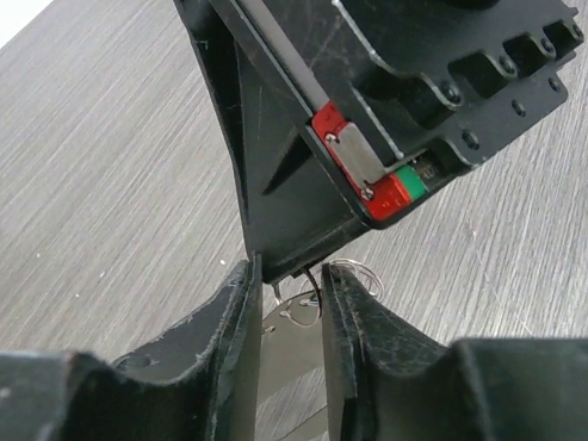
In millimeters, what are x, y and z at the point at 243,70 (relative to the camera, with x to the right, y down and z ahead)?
(-12, -36, 112)

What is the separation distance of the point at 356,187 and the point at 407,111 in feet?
0.05

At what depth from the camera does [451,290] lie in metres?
0.27

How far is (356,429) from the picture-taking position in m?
0.08

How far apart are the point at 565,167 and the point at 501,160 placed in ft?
0.13

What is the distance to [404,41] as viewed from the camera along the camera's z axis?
6.3 cm

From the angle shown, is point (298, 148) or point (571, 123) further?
point (571, 123)

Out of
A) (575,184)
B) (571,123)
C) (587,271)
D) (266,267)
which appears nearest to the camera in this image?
(266,267)

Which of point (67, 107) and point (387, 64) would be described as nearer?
point (387, 64)

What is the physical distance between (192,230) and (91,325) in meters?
0.09

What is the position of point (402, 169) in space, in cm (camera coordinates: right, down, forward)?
(1.6, -0.7, 6.7)

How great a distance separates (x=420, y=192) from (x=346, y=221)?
0.123 ft

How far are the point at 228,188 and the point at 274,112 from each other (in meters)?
0.25

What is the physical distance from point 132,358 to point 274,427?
0.20m

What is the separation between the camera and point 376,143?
6.3cm

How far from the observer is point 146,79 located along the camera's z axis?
44.6 centimetres

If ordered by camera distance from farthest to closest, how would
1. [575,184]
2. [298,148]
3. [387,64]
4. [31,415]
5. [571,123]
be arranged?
[571,123], [575,184], [298,148], [387,64], [31,415]

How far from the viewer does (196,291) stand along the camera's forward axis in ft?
1.01

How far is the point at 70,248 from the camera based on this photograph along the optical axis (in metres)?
0.35

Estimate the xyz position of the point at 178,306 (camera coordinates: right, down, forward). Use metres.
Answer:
(-0.075, 0.056, 0.306)

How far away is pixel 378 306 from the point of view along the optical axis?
0.336ft

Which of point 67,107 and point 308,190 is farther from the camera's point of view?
point 67,107

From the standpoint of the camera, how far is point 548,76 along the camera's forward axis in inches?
3.69
